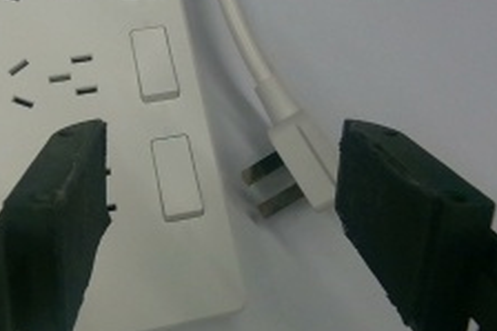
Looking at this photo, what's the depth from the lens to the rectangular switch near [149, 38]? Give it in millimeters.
Looks like 184 mm.
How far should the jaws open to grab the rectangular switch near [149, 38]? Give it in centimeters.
Somewhere near 1.3 cm.
